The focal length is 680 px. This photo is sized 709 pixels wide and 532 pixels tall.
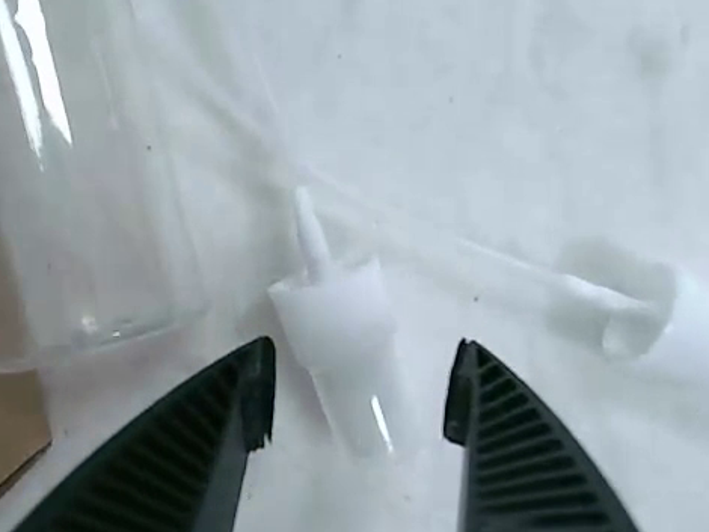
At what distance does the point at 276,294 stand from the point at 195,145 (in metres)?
0.04

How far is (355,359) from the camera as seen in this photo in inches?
5.43

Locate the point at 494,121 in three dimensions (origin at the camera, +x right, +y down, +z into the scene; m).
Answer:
(0.031, -0.032, 0.155)

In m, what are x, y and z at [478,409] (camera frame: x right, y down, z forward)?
(0.021, 0.024, 0.114)

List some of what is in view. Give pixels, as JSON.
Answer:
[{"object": "clear cylindrical plastic bottle", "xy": [39, 142]}]

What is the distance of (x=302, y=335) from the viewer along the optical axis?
0.14m

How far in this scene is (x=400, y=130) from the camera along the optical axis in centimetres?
15.4

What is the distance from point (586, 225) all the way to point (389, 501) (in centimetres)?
7.8

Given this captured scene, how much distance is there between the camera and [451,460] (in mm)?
158

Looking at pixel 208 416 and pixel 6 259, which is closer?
pixel 208 416

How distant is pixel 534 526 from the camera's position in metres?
0.09

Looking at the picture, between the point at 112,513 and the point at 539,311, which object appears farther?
the point at 539,311

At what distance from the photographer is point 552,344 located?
0.16m

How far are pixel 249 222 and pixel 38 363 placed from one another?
0.06m

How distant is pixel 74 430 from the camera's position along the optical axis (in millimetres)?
154

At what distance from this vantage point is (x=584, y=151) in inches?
6.12

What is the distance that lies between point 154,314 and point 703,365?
11.7cm
